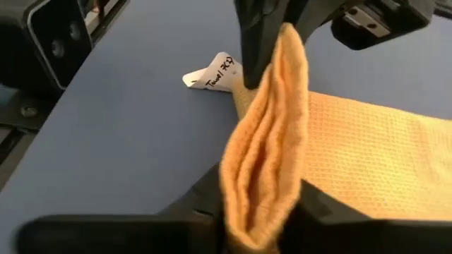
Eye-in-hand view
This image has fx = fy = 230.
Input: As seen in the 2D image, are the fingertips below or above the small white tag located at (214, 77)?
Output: below
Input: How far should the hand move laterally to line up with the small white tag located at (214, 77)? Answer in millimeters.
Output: 19 to the left
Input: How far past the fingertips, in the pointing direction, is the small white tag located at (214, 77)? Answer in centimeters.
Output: 7.0
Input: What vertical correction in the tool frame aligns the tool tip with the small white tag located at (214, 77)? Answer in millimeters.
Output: 32 up
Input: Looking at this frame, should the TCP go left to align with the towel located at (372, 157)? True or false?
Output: false
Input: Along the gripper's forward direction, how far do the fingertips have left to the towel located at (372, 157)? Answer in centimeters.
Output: 4.0
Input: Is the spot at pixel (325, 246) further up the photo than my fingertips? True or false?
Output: false
